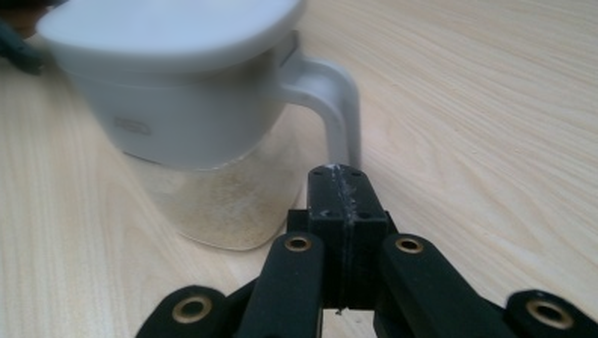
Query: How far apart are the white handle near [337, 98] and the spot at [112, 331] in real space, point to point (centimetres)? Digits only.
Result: 14.6
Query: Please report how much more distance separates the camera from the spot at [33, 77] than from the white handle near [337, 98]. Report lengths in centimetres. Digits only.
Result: 20.0
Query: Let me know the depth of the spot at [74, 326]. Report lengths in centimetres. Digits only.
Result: 15.5
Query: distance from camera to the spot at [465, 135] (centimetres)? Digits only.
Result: 22.2
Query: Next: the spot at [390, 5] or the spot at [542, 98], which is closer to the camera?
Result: spot at [542, 98]
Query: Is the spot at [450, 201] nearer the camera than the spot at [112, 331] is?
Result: no
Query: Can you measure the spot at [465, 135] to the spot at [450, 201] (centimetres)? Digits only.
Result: 6.1
